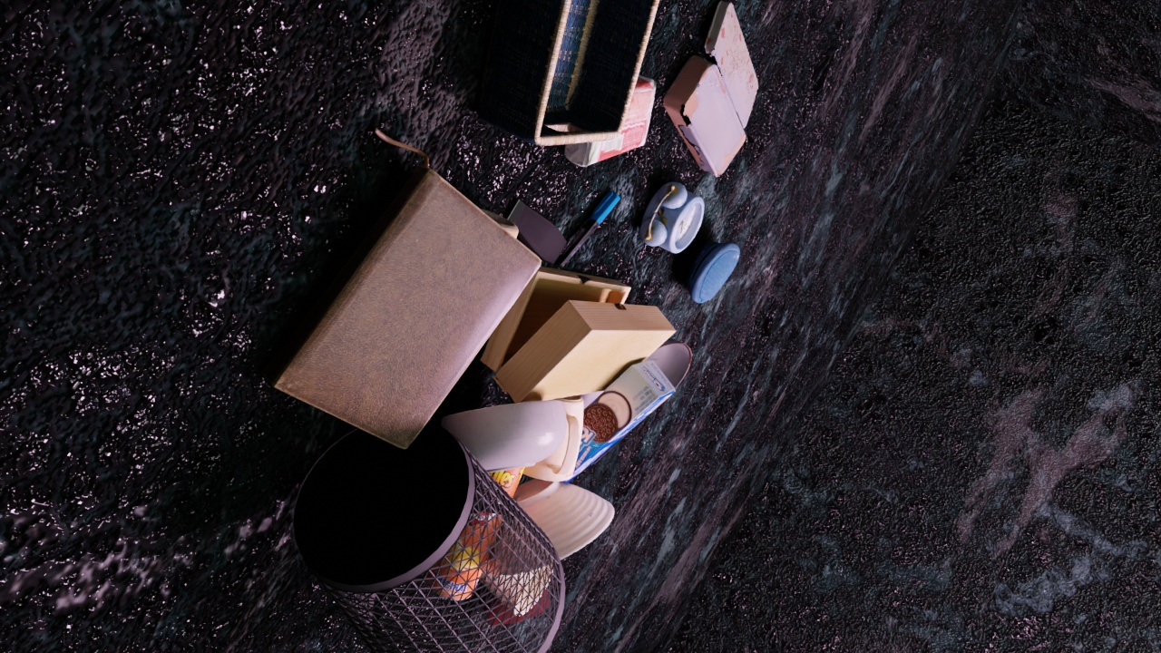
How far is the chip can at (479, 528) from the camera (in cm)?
101.3
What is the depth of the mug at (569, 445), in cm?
104.3
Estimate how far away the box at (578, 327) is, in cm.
99.8
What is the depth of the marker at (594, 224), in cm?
95.9
